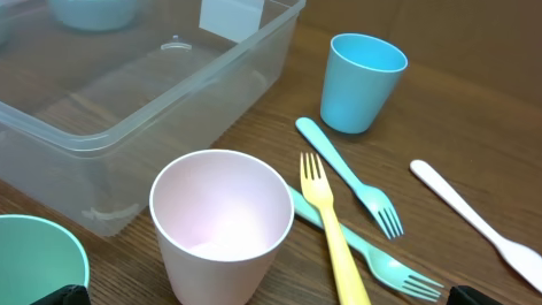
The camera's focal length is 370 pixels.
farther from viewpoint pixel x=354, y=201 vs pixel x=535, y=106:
Pixel x=535, y=106
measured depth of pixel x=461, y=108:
491 mm
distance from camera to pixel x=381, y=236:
304 mm
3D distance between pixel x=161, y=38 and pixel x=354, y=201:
322 mm
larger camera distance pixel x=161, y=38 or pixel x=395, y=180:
Pixel x=161, y=38
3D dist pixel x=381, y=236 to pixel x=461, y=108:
274 mm
